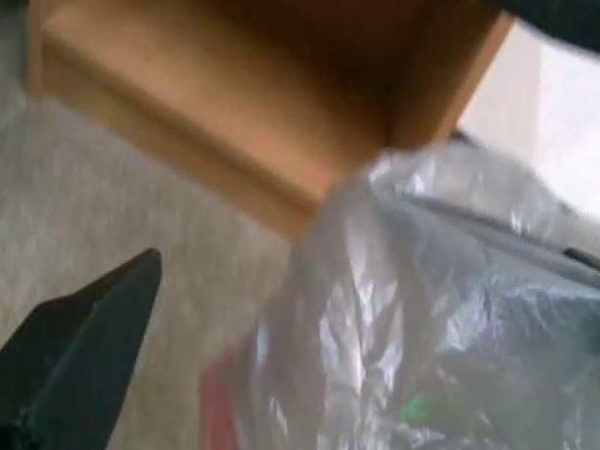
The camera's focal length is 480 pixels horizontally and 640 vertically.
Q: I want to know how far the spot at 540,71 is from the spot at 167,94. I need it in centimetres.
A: 54.7 centimetres.
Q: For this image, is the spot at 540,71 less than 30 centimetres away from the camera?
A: No.
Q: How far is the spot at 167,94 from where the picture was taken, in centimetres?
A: 50.8 centimetres.
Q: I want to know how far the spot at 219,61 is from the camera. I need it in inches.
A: 22.7 inches.
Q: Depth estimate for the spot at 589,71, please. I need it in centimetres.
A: 70.8 centimetres.
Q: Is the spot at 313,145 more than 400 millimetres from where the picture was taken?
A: Yes.
